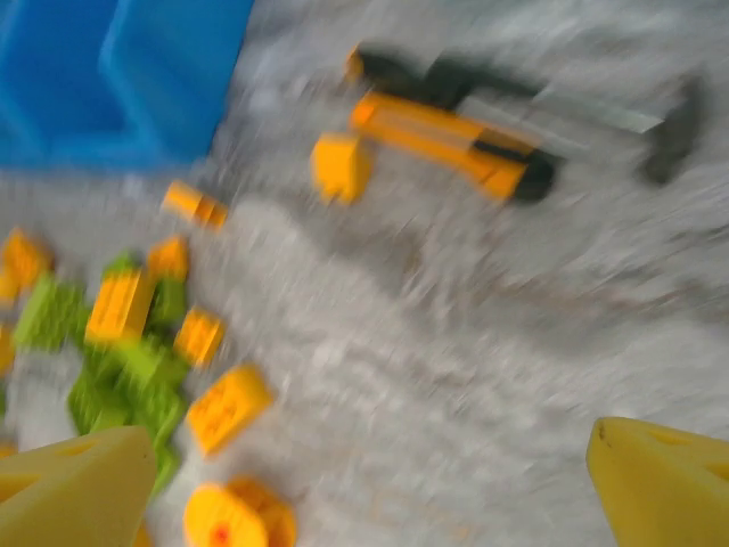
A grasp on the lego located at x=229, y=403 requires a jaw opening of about 3.5 centimeters.
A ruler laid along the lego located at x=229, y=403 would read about 5.9 centimeters.
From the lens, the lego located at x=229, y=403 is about 29.0 centimeters away.
